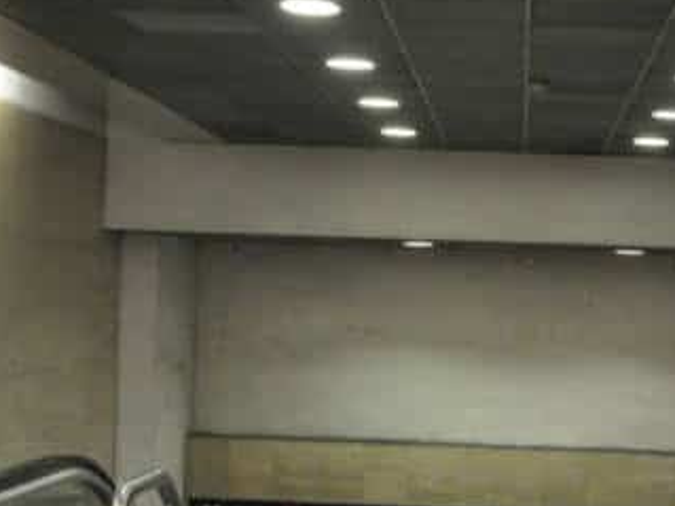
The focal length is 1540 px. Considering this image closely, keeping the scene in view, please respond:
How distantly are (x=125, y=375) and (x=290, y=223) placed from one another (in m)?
2.08

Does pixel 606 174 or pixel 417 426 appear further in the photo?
pixel 417 426

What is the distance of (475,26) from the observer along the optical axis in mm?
7266

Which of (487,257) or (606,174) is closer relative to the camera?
(606,174)

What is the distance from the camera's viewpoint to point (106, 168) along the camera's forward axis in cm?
1315

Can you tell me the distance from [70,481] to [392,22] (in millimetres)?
2865

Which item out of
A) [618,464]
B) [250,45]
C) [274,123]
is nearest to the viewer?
[250,45]

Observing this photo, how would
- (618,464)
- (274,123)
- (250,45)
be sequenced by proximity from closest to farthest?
(250,45) → (274,123) → (618,464)

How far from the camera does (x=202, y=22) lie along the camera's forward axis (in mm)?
7568

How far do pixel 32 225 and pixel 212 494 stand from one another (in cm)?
426

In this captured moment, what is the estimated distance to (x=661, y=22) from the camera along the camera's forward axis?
684 cm

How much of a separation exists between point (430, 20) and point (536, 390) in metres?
8.07

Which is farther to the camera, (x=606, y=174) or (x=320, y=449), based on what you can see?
(x=320, y=449)

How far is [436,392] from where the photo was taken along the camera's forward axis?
49.0 ft

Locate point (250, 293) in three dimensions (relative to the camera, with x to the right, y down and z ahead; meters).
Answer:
(-0.82, 0.39, 15.25)

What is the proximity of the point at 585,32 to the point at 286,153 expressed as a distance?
5952 millimetres

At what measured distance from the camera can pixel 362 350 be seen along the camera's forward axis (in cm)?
1506

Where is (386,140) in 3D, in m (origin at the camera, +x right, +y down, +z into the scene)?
(0.39, -0.89, 12.34)

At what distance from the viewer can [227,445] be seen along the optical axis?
1497cm

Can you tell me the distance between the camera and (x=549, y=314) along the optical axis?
48.7 feet

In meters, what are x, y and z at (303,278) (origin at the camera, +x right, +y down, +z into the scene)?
(-0.31, 0.25, 15.17)

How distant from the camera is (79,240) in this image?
12661 millimetres

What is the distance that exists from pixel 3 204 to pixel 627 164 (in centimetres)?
486
